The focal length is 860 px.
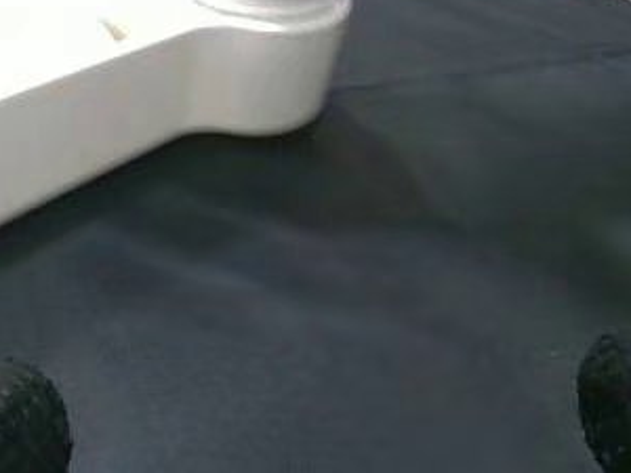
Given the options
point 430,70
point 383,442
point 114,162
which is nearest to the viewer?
point 383,442

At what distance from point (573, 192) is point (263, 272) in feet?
0.38

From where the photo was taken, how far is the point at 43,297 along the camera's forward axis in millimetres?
208

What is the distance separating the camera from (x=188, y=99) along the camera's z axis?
258 millimetres

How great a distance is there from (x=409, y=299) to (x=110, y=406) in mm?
85

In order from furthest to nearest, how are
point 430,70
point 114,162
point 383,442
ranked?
point 430,70 > point 114,162 > point 383,442

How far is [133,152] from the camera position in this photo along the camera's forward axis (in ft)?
0.82

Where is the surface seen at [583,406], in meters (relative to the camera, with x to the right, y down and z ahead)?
(0.032, 0.021, 0.103)

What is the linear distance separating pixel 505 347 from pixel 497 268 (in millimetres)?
31

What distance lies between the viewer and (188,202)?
244 mm

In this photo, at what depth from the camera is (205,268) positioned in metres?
0.23

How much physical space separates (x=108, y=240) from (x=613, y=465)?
16.1 centimetres

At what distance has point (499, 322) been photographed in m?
0.23

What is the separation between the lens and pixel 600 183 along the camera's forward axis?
0.29 meters

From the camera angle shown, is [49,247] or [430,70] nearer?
[49,247]

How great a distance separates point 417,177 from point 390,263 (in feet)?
0.15

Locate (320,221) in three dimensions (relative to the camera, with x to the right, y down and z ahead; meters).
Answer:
(0.001, -0.003, 0.246)

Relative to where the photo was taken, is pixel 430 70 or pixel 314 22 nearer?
pixel 314 22

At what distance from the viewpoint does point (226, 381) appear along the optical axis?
7.78 inches

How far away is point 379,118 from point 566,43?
0.409ft

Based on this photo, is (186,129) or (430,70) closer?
(186,129)

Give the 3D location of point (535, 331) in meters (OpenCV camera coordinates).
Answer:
(0.058, 0.026, 0.229)

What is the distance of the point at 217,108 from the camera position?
10.28 inches
